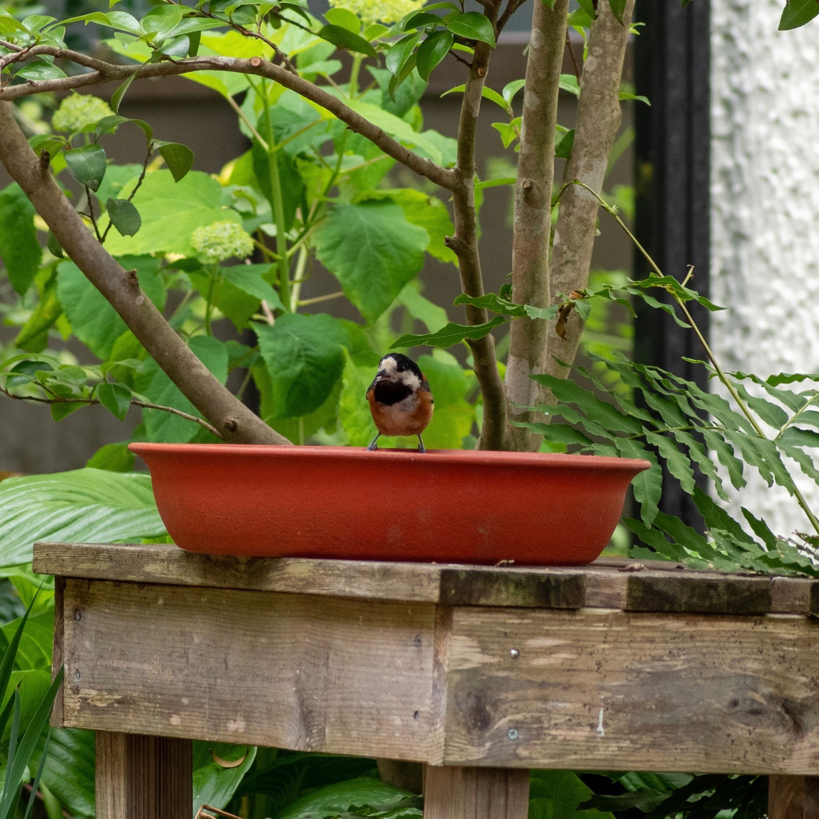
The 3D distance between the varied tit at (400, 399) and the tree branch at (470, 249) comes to 0.2 m.
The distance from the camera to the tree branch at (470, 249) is 1.6 m.
